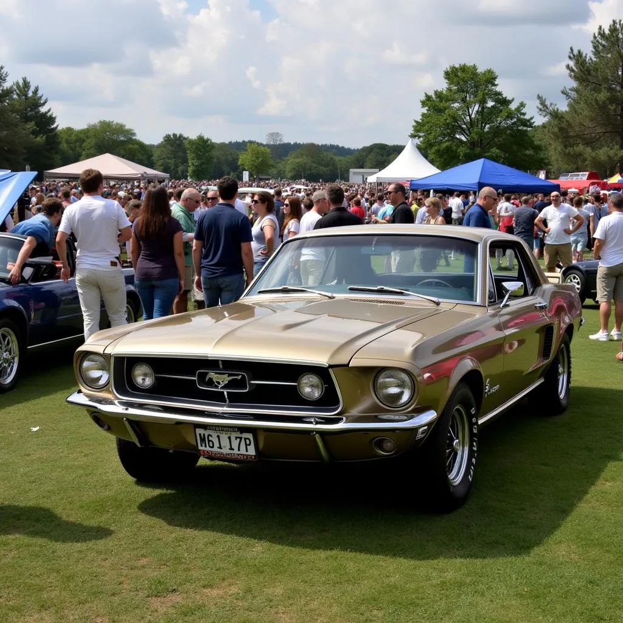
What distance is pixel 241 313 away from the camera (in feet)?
17.6

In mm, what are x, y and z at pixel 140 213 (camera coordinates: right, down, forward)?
(-1707, -977, 8609)

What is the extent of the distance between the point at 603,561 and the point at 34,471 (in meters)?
3.65

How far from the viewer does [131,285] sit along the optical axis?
10734mm

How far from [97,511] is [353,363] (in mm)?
1831

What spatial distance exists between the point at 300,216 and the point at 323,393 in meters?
7.84

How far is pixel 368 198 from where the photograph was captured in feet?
140

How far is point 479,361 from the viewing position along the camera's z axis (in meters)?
5.09

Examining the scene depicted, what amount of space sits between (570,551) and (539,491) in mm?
978

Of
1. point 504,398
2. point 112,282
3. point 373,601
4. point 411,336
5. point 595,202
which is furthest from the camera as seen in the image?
point 595,202

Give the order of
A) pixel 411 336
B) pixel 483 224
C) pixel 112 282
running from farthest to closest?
pixel 483 224
pixel 112 282
pixel 411 336

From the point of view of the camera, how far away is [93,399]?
16.1ft

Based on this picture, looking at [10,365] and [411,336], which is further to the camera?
[10,365]

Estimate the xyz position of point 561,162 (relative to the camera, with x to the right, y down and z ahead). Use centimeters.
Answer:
(1976, -1179, 6794)

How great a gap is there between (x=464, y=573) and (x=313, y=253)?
2.76 m

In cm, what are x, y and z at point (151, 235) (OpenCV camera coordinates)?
(-158, -75, 847)

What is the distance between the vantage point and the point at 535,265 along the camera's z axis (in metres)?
6.97

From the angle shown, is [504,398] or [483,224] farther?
[483,224]

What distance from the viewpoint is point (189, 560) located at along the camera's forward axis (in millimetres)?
4227

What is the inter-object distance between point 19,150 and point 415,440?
8131 centimetres

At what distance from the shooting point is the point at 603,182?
2120 inches

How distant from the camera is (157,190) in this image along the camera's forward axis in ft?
28.5

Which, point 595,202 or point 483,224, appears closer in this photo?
point 483,224
